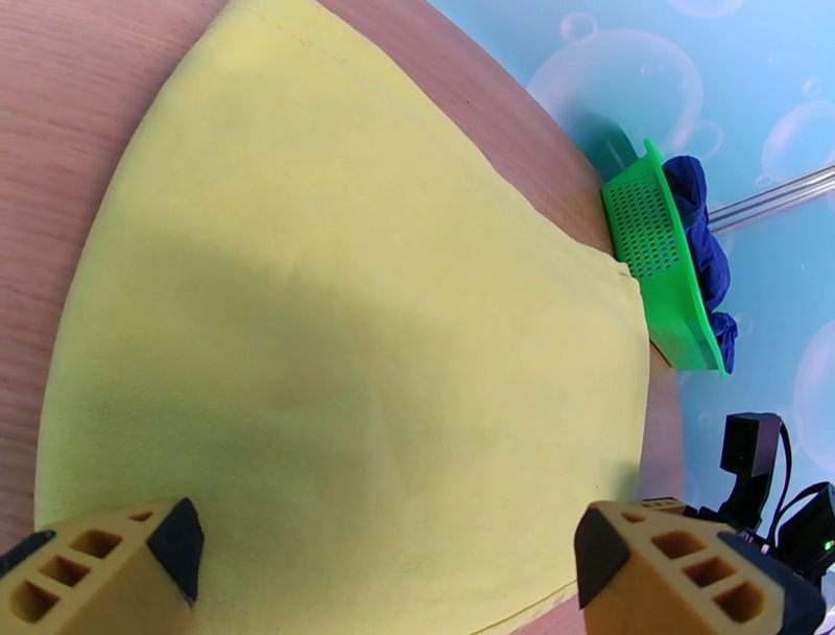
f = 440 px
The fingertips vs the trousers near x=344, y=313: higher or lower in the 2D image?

The fingertips are lower in the 2D image.

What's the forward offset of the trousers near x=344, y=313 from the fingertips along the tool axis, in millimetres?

The trousers near x=344, y=313 is 75 mm ahead.

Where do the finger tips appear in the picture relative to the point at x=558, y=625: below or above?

In the picture, the finger tips are above the point at x=558, y=625.

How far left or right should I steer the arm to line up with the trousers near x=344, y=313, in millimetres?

It comes to 19 mm left.

